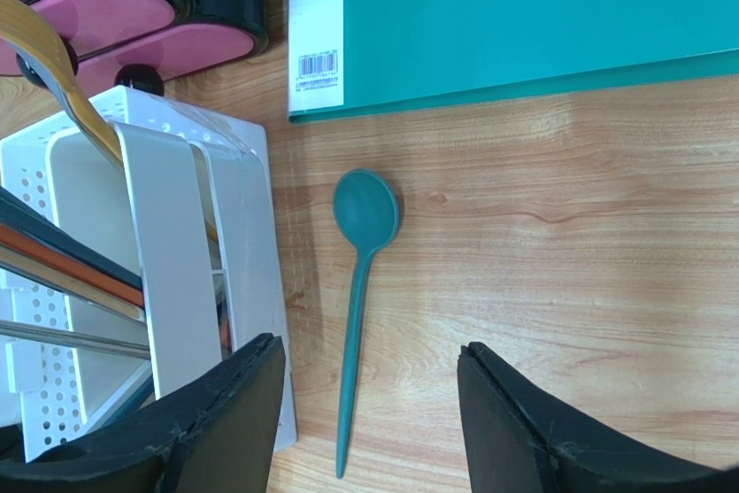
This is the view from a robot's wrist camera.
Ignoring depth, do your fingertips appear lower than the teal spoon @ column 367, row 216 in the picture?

yes

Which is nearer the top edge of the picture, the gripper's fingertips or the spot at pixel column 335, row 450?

the gripper's fingertips

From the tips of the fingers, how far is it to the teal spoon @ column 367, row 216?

168 millimeters

